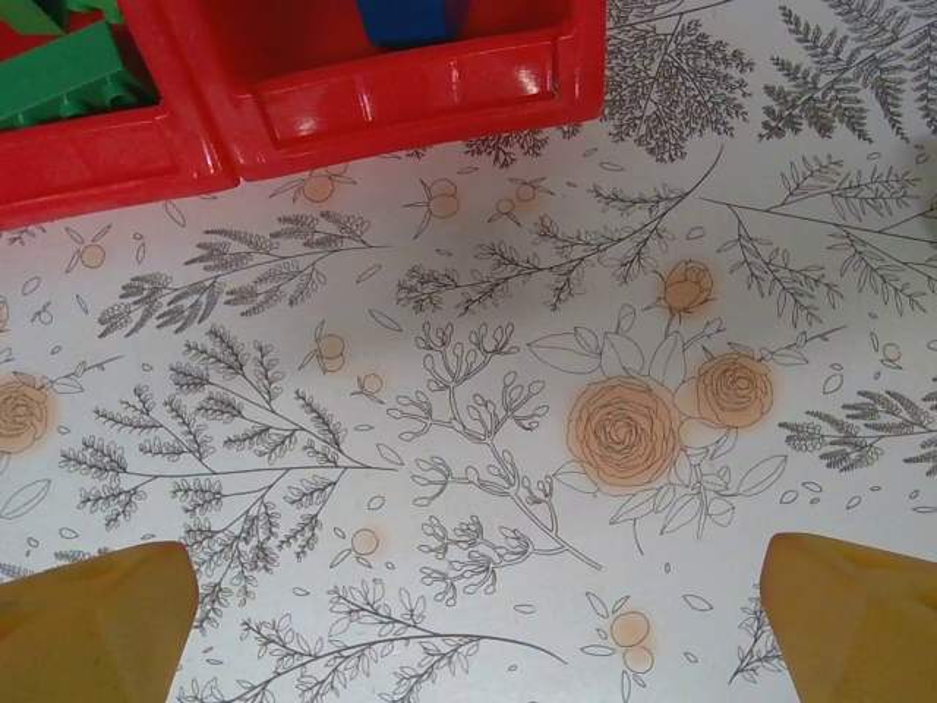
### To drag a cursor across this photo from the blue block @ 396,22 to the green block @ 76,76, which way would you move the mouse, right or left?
left

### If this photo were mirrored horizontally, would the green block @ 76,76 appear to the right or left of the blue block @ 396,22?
right

